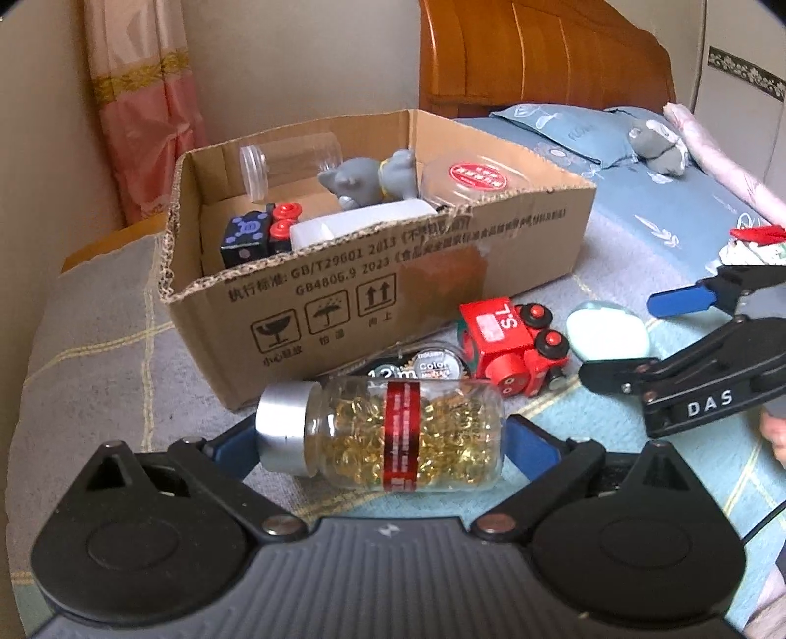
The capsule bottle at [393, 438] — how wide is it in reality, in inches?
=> 1.7 inches
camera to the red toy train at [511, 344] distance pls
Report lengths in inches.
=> 6.7 inches
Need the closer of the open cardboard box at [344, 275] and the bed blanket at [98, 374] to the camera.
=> the open cardboard box
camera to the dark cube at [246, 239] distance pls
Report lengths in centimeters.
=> 19.8 centimeters
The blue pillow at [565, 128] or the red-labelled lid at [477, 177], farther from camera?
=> the blue pillow
